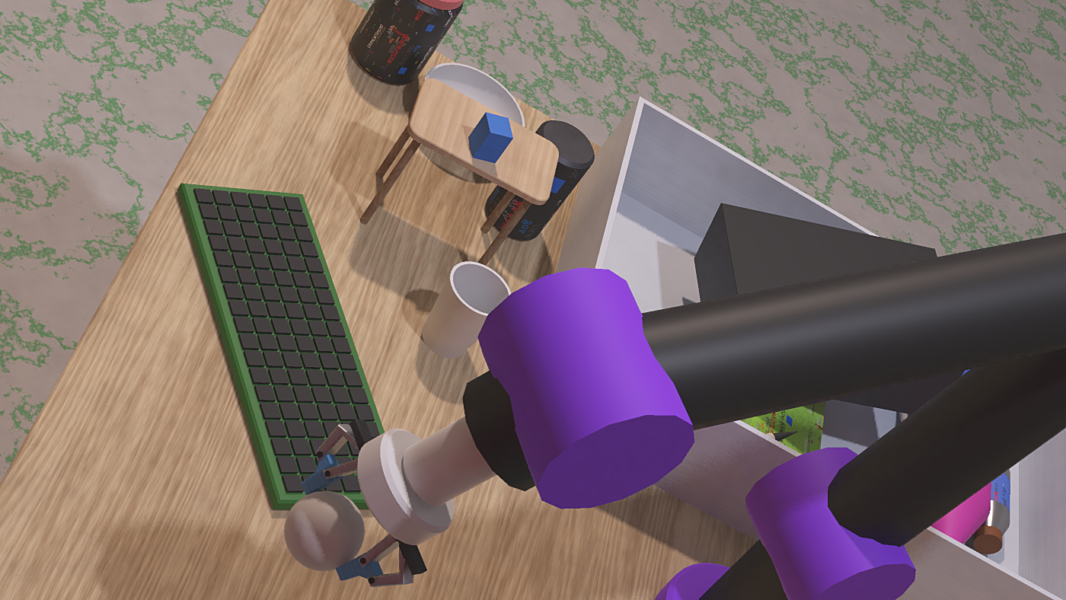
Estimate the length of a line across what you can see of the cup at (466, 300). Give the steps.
Real size: about 9.6 cm
Edge pixels: (431, 350), (490, 268)
Size in the image = sqrt((490 - 431)^2 + (350 - 268)^2) = 101 px
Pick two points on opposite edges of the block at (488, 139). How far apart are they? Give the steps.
Real size: about 4.7 cm
Edge pixels: (476, 157), (504, 117)
Size in the image = sqrt((504 - 476)^2 + (157 - 117)^2) = 49 px
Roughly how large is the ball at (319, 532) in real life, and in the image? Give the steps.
Real size: about 5.5 cm
Edge pixels: (289, 550), (358, 510)
Size in the image = sqrt((358 - 289)^2 + (550 - 510)^2) = 80 px
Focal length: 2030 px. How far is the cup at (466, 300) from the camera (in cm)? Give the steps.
Depth = focal length * real size / size in the image = 2030 * 9.6 / 101 = 193.0 cm
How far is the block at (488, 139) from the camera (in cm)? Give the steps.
Depth = focal length * real size / size in the image = 2030 * 4.7 / 49 = 194.7 cm
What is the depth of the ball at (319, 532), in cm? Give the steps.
Depth = focal length * real size / size in the image = 2030 * 5.5 / 80 = 139.6 cm
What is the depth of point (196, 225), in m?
1.881
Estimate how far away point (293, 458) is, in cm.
175.4
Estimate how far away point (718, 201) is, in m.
2.246
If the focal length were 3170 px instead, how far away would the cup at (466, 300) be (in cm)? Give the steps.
Depth = focal length * real size / size in the image = 3170 * 9.6 / 101 = 301.3 cm
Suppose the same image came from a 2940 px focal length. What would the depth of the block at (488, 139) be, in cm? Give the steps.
Depth = focal length * real size / size in the image = 2940 * 4.7 / 49 = 282.0 cm
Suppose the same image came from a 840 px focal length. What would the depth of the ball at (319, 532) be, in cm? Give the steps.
Depth = focal length * real size / size in the image = 840 * 5.5 / 80 = 57.8 cm
